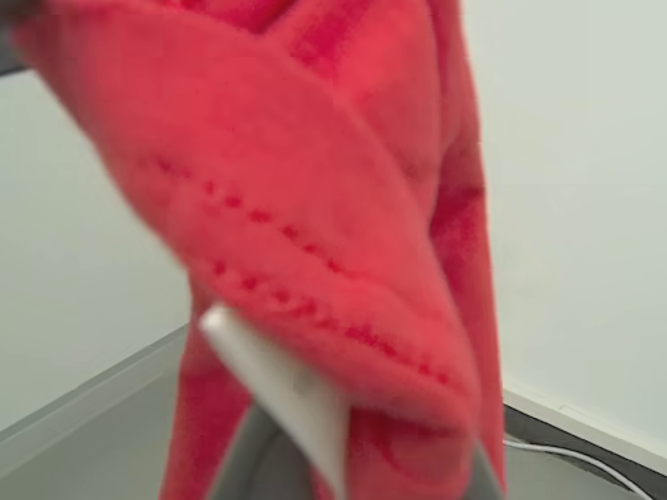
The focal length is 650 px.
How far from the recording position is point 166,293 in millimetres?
899

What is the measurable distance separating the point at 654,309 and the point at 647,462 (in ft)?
0.619

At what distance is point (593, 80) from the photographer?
0.638 meters

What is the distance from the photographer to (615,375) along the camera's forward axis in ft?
2.425

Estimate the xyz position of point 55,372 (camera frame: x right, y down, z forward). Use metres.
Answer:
(-0.342, 0.150, 0.806)

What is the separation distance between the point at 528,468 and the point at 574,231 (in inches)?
11.90

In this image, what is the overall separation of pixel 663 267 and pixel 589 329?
0.392 ft

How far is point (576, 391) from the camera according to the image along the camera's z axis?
783 mm

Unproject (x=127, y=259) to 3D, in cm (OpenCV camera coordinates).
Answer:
(-26.2, 1.1, 83.8)

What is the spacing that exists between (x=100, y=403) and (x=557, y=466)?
59.1 cm

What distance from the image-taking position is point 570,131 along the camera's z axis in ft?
2.207

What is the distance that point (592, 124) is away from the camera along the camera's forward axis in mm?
654

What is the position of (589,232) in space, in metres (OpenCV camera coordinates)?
(0.274, -0.019, 0.698)

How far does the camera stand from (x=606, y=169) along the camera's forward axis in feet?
2.166

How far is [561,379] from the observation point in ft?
2.595

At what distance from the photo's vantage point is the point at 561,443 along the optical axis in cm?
81.3
